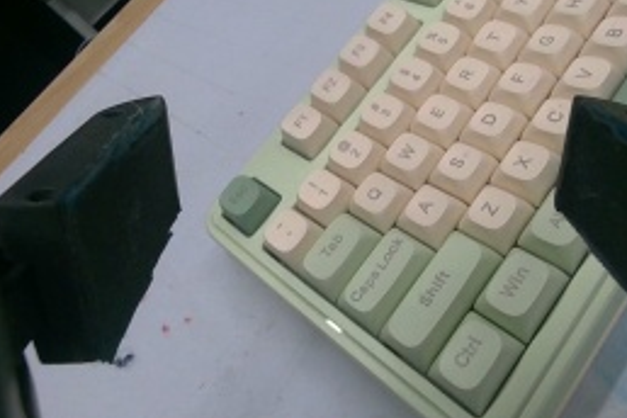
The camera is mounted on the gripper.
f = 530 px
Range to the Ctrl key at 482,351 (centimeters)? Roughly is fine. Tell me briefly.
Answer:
I'd say 14cm.
